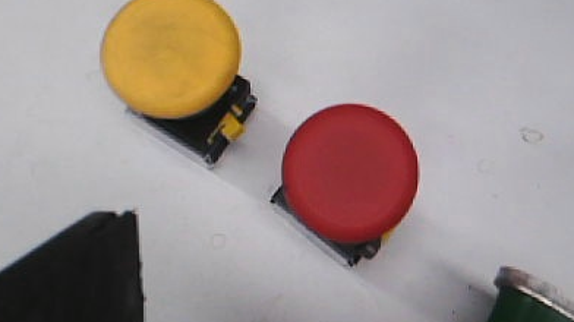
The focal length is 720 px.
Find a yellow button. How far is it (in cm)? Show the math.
Pixel: (170, 47)
Edges: (123, 100), (217, 6)
Size in the image = sqrt((217 - 123)^2 + (100 - 6)^2) = 133 px
Actual size: about 3.7 cm
Distance from the camera = focal length * actual size / size in the image = 720 * 3.7 / 133 = 20.0 cm
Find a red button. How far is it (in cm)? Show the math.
Pixel: (350, 157)
Edges: (302, 124), (399, 221)
Size in the image = sqrt((399 - 302)^2 + (221 - 124)^2) = 137 px
Actual size: about 3.8 cm
Distance from the camera = focal length * actual size / size in the image = 720 * 3.8 / 137 = 20.0 cm
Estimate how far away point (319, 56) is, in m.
0.29
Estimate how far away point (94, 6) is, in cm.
28.1
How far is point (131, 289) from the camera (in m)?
0.10
